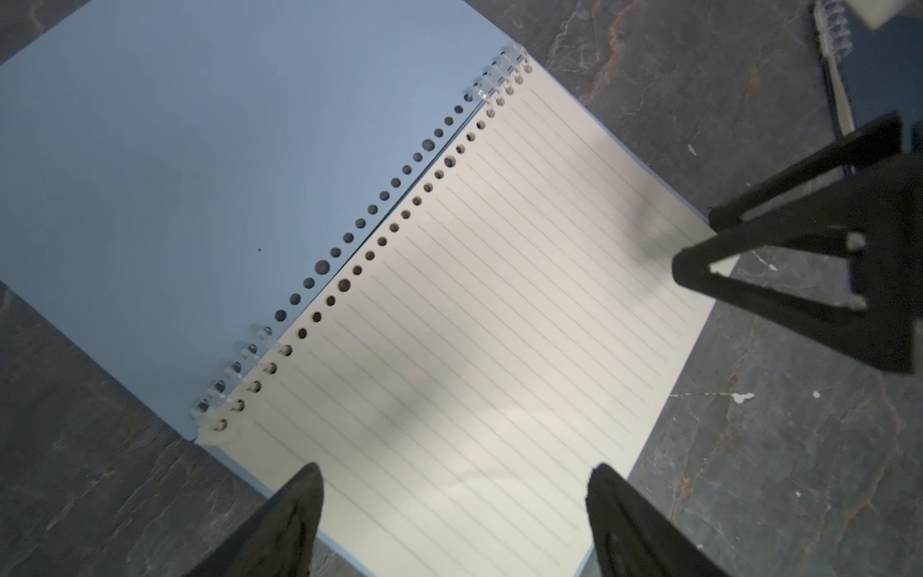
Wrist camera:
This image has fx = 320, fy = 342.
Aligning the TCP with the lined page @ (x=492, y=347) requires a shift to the right.
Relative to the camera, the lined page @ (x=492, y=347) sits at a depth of one hundred seventy-two millimetres.
